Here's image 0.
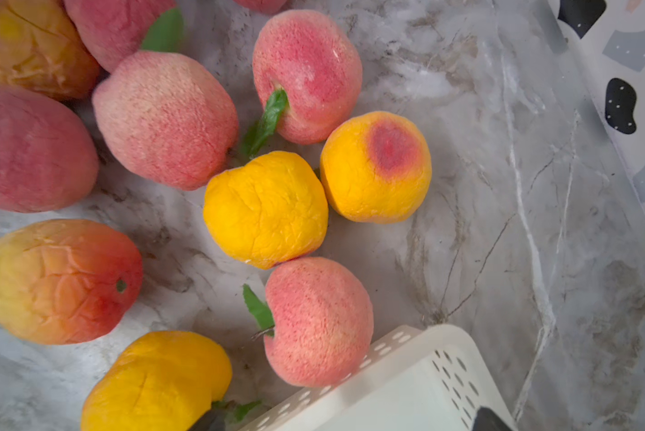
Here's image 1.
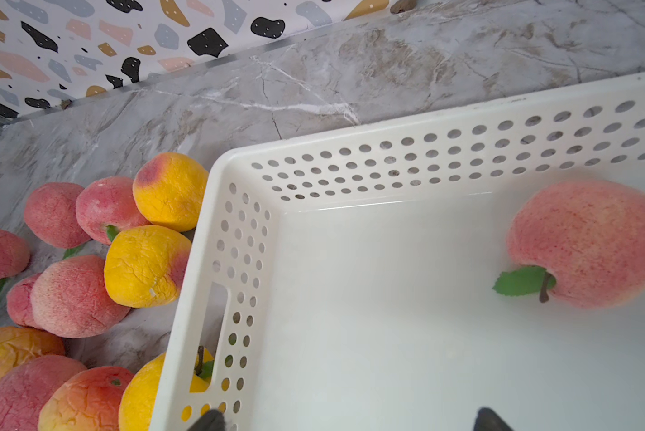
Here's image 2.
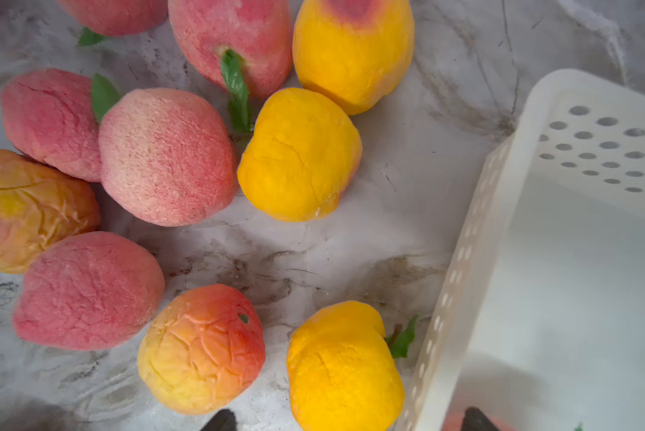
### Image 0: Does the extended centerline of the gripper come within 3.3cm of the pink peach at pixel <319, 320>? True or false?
true

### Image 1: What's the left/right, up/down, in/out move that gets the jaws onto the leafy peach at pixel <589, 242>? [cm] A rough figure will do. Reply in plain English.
The leafy peach at pixel <589, 242> is 12cm right, 2cm up and 8cm forward.

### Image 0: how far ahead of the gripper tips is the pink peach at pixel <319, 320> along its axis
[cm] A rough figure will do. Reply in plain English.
7cm along the approach axis.

